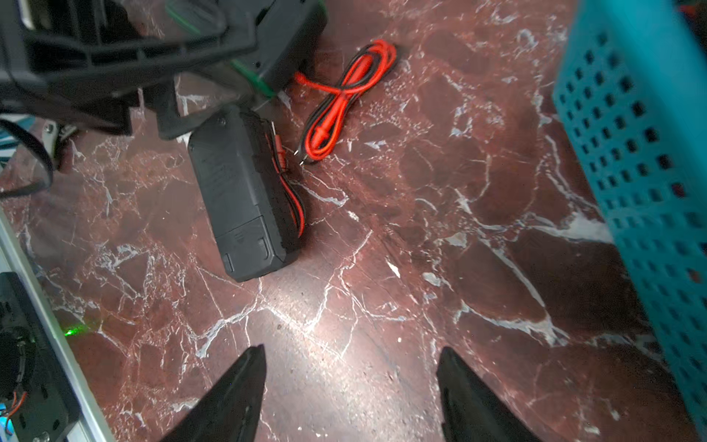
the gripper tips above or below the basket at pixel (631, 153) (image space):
below
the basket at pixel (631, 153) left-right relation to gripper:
right
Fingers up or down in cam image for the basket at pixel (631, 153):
up
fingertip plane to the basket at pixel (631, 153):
5 cm
